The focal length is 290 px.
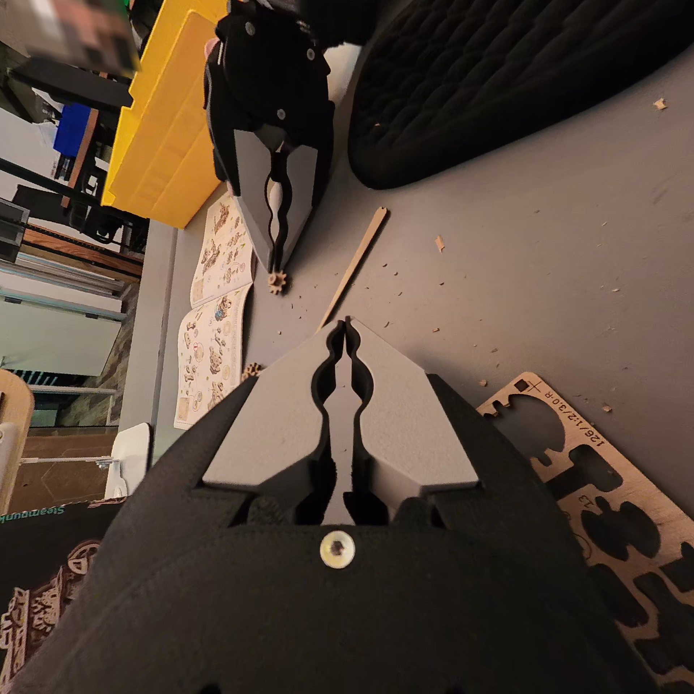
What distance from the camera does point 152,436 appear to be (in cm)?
39.6

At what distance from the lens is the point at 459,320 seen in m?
0.151

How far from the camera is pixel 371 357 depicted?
0.104 metres

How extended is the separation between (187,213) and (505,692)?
0.547 meters

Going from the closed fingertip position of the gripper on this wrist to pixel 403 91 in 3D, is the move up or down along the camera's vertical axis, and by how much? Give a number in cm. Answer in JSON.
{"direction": "up", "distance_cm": 14.5}

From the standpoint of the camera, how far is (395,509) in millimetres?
73

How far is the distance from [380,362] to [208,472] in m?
0.060

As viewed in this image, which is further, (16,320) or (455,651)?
(16,320)

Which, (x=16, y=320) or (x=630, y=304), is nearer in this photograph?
(x=630, y=304)

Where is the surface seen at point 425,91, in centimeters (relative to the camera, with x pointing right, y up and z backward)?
(4.6, 14.9, -17.0)

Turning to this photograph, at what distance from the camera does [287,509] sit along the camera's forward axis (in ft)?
0.238

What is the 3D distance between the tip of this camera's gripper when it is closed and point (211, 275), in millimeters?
268

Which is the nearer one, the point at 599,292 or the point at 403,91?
the point at 599,292

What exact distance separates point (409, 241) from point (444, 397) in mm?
124

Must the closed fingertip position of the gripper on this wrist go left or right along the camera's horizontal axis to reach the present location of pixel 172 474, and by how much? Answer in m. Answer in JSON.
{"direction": "left", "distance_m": 0.039}

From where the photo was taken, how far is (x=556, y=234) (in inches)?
5.10

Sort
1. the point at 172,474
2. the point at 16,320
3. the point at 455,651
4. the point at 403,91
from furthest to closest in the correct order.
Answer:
the point at 16,320
the point at 403,91
the point at 172,474
the point at 455,651

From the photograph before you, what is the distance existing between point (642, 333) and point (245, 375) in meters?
0.250

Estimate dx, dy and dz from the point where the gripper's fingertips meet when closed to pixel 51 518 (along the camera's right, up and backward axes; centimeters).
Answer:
(-26.6, -16.9, -10.9)

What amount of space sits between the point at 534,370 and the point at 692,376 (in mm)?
44

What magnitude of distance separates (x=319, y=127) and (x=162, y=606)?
27.3 centimetres

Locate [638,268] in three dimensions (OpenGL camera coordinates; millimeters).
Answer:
(110, 30, -110)

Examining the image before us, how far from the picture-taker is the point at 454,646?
0.040 metres

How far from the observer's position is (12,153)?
3.791 m

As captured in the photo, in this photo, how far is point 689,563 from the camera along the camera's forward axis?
83 mm

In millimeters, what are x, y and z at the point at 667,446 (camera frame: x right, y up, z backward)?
(106, -33, -97)

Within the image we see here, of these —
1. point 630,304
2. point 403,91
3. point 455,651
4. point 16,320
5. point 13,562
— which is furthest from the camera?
point 16,320
